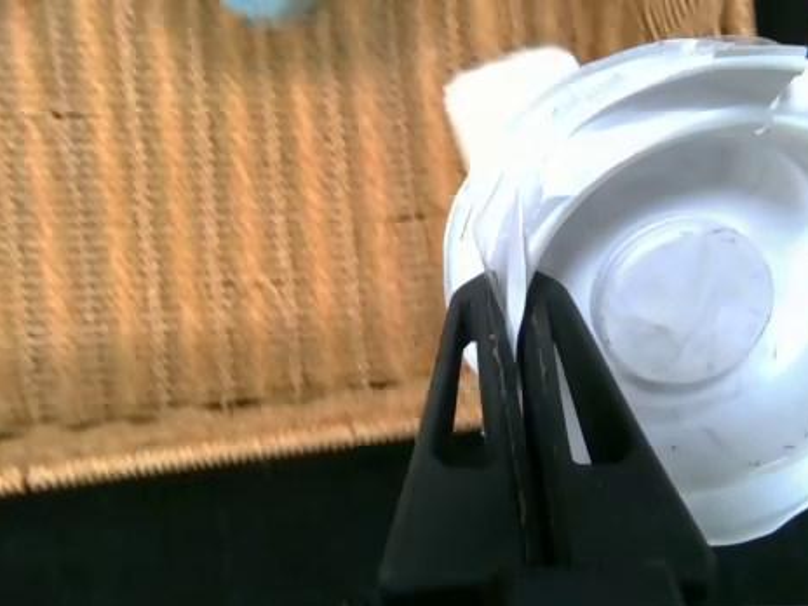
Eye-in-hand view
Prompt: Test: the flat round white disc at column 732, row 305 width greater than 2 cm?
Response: Yes

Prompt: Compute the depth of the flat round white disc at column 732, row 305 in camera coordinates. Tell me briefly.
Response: 14 cm or so.

